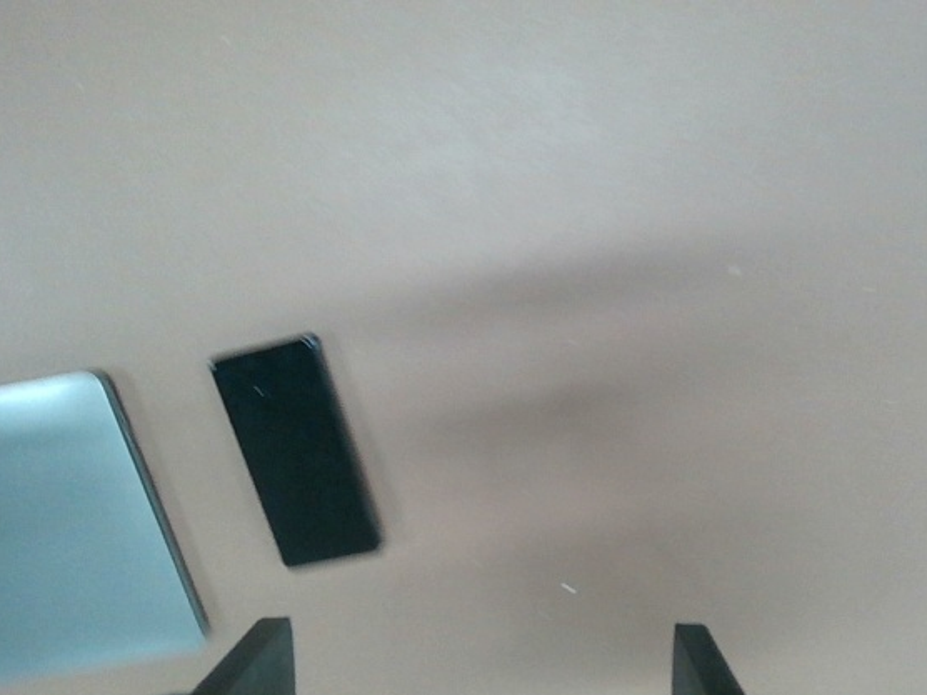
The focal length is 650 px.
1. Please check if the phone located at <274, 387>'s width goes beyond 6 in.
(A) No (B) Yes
A
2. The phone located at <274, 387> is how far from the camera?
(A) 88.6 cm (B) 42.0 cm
B
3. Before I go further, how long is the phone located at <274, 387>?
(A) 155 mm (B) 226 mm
A
